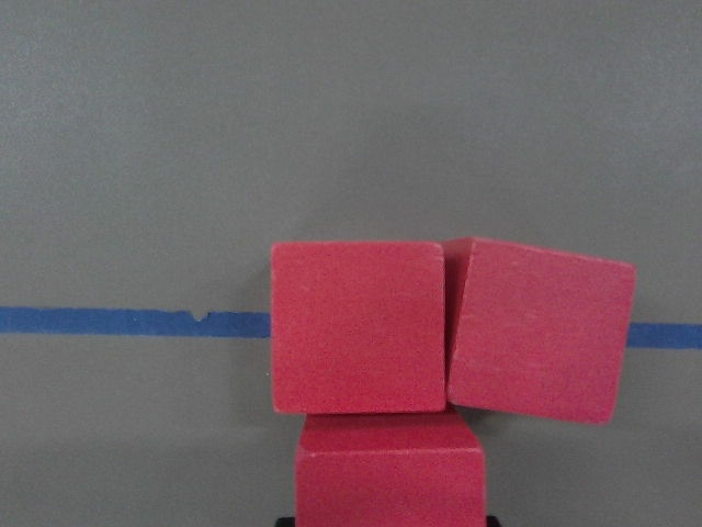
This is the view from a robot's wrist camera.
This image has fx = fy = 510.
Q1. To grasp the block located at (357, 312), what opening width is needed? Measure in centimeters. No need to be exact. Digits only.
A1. 5

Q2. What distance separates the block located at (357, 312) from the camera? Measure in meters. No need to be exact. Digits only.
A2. 0.15

